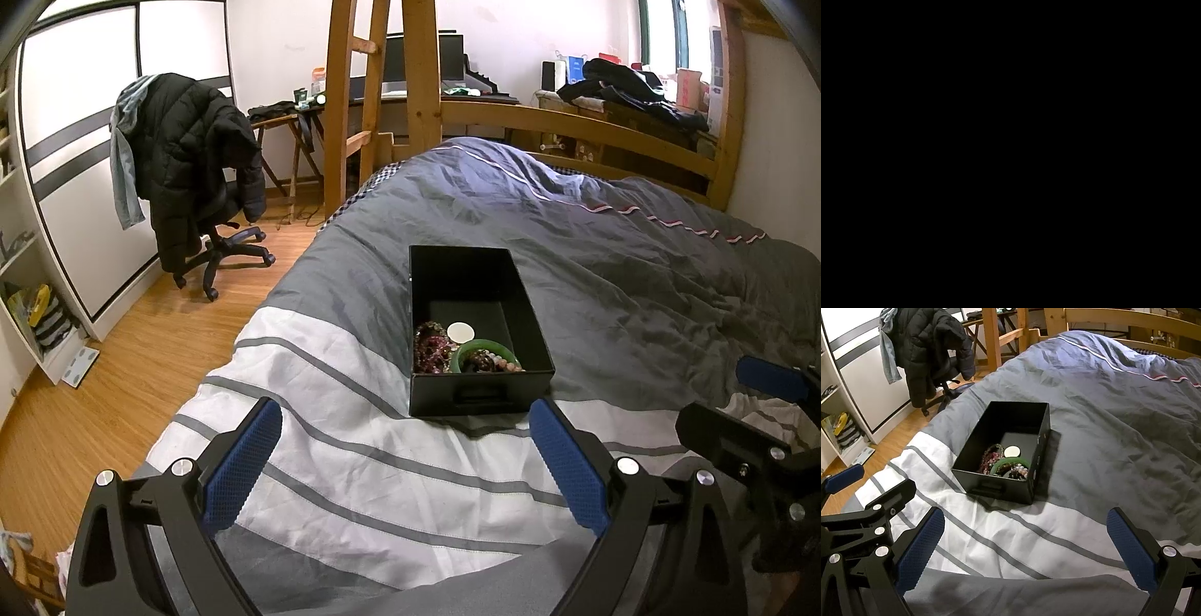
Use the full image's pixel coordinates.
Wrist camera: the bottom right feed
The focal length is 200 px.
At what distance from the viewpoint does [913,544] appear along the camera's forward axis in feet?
0.25

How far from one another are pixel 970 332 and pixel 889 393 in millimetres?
1140

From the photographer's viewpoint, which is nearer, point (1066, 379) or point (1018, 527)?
point (1018, 527)

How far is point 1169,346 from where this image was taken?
711 mm

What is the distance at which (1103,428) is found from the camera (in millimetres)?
349

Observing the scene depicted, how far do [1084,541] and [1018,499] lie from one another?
11.4cm

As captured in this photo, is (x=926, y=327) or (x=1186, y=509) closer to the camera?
(x=1186, y=509)

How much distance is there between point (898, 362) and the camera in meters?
1.14

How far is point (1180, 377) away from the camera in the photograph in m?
0.38

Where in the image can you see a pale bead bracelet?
(1022, 469)

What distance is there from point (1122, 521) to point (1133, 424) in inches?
12.88

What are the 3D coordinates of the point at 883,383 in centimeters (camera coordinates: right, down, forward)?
(-131.2, -77.0, 159.5)

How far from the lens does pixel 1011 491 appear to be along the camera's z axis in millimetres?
278

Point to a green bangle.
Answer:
[997, 464]

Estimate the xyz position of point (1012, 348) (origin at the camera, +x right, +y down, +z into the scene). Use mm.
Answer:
(0, -1301, 2027)

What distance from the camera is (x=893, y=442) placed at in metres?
1.60

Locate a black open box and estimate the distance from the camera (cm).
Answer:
(994, 485), 28.1 cm

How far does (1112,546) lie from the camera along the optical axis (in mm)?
207

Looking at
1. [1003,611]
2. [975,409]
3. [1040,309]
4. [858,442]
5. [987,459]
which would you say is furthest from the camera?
[858,442]

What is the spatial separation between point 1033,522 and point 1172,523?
20.5cm

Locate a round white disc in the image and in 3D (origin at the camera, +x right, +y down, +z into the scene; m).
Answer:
(1012,452), at (0.003, -0.019, 0.370)
